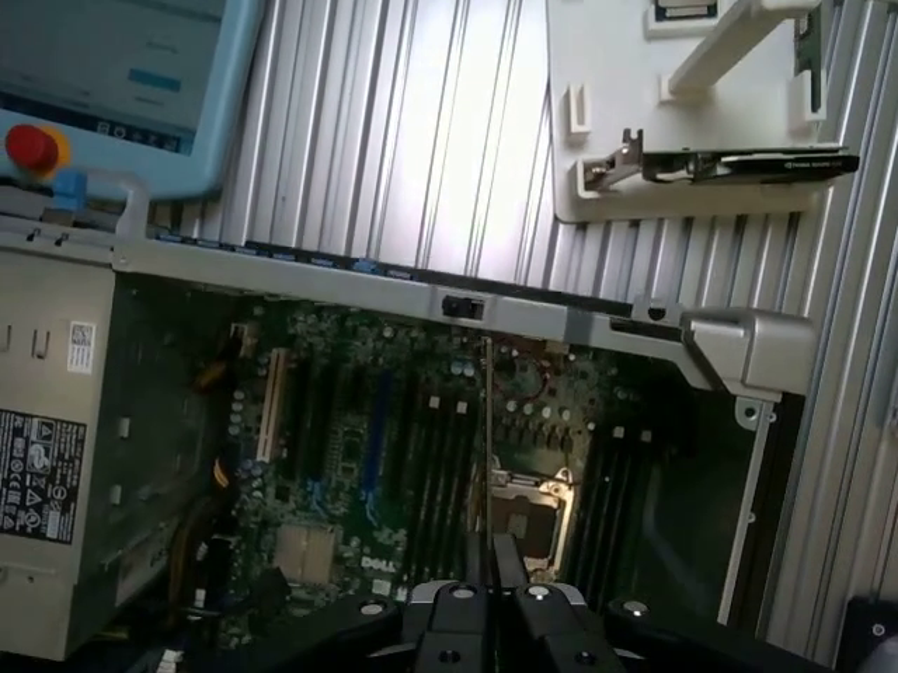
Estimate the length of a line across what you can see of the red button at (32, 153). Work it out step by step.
Real size: about 3.2 cm
Endpoints: (32, 125), (32, 170)
Apparent size = 170 - 125 = 45 px
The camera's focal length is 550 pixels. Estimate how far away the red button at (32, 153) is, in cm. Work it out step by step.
Depth = focal length * real size / apparent size = 550 * 3.2 / 45 = 39.1 cm
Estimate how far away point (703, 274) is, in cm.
42.7
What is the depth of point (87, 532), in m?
0.285
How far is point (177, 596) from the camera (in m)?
0.353
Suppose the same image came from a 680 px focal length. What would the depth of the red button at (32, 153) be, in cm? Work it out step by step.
Depth = focal length * real size / apparent size = 680 * 3.2 / 45 = 48.4 cm
